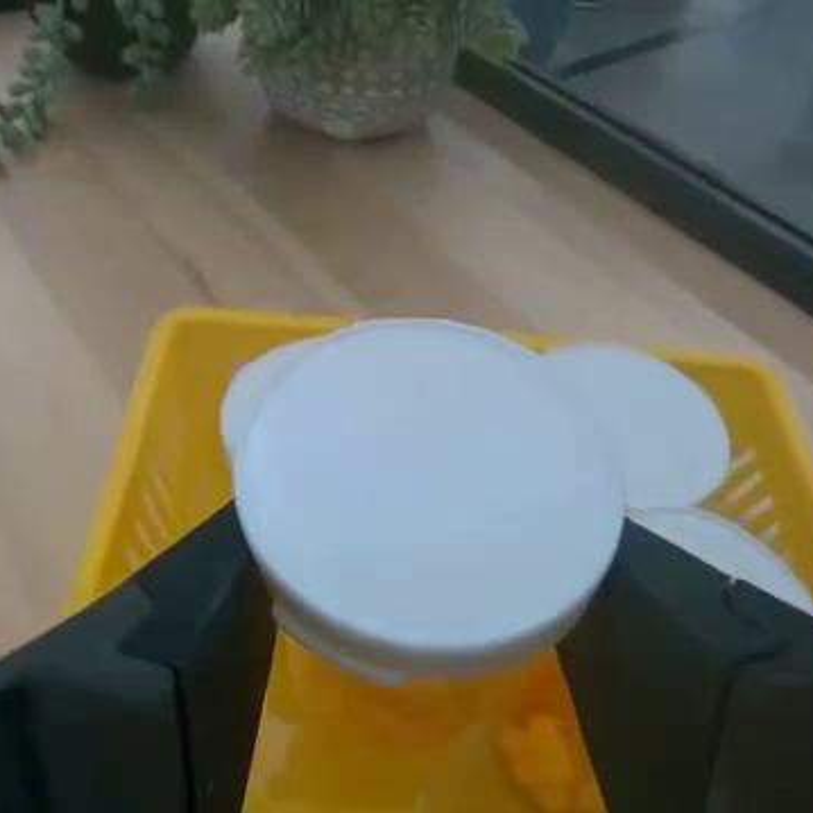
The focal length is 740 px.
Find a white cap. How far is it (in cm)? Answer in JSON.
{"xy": [426, 485], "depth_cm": 8.4}
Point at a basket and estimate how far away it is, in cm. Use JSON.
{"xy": [166, 488], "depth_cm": 16.2}
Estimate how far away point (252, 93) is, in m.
0.368
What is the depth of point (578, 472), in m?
0.084
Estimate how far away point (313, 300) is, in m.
0.271
